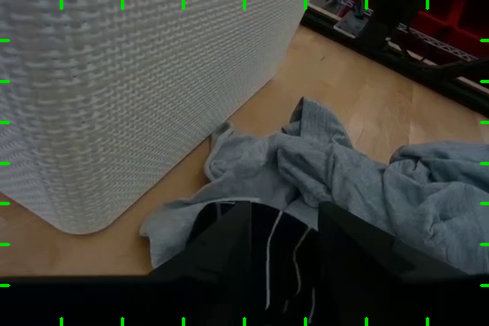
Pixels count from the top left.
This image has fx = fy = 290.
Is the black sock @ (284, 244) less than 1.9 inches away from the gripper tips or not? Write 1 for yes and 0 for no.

0

